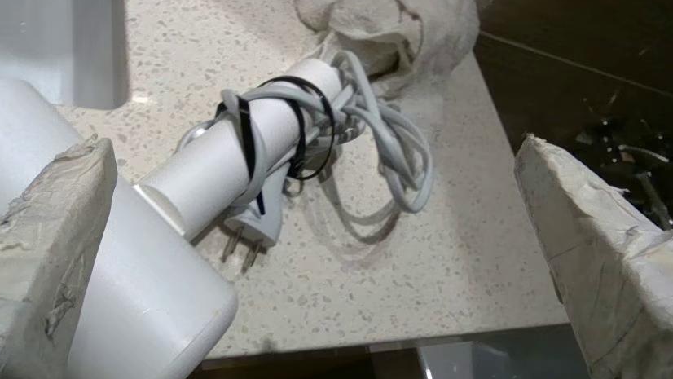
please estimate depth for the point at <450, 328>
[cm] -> About 32.8 cm.
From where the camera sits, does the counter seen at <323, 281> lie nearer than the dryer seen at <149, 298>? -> No.
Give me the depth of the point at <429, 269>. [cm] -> About 34.1 cm.
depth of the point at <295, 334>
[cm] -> About 26.5 cm.
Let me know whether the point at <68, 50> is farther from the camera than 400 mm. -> No.
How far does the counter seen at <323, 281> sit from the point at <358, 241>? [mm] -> About 38 mm.
